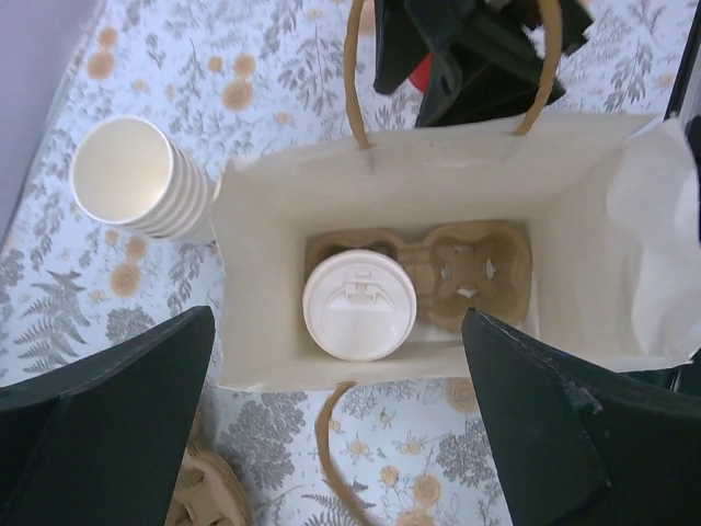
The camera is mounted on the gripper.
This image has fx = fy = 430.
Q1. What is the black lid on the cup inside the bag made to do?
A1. The lid is white, not black.

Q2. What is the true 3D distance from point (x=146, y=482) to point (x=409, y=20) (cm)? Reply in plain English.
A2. That's roughly 21.8 cm.

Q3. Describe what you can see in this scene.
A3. An open, pale paper bag with cord-like handles sits on a floral-patterned surface, holding a white lidded cup and a brown molded carrier. A stack of white cups lies on its side to the left, and part of another brown carrier shows at the lower left. Dark gripper fingers reach in from the bottom, and there is a dark object with a bit of red near the top.

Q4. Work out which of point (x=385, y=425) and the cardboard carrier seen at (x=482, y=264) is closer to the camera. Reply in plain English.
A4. Going with the cardboard carrier seen at (x=482, y=264).

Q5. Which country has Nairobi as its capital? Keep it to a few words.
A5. Kenya, in East Africa

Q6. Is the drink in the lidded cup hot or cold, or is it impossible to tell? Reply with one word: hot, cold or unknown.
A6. Unknown

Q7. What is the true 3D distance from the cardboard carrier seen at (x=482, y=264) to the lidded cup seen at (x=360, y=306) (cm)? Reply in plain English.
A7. Just about 11.5 cm.

